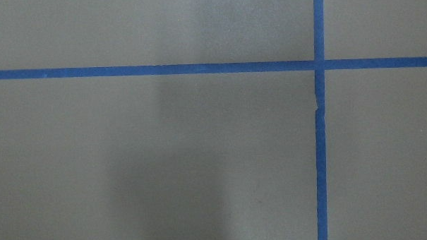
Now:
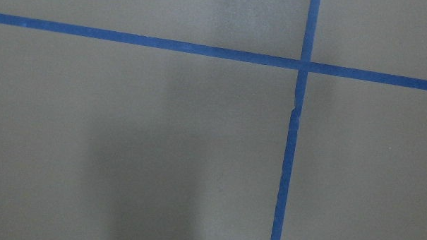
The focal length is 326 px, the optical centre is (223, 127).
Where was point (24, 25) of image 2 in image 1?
[44, 76]
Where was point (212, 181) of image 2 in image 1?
[249, 193]
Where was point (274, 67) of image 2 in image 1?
[290, 71]
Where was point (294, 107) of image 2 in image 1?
[317, 107]
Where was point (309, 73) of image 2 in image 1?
[326, 71]
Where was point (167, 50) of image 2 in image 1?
[183, 75]
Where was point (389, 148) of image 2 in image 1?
[420, 130]
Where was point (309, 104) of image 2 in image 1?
[331, 102]
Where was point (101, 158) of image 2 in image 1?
[139, 190]
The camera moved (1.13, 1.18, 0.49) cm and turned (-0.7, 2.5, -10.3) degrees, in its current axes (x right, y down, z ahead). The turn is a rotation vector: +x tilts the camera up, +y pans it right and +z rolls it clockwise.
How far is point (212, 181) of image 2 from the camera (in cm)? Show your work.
In image 1: (249, 193)
Lens distortion: small
With the camera's turn undone = (249, 193) rotated by (0.7, -2.5, 10.3) degrees = (223, 191)
Disparity in x = 223 − 212 = 11 px
Pixels from centre = 223 − 223 = 0 px
Depth = (focal length × move right − pixels from centre × move ahead) / disparity = (326 × 1.13 − 0 × 0.49) / 11 = (368.38 − 0) / 11 = 368.38 / 11 = 33.5 cm
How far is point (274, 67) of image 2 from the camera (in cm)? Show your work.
In image 1: (290, 71)
Lens distortion: small
With the camera's turn undone = (290, 71) rotated by (0.7, -2.5, 10.3) degrees = (285, 79)
Disparity in y = 79 − 67 = 12 px
Pixels from centre = 79 − 127 = -48 px
Depth = (focal length × move down − pixels from centre × move ahead) / disparity = (326 × 1.18 − (-48) × 0.49) / 12 = (384.68 − (-23.52)) / 12 = 408.2 / 12 = 34.0 cm
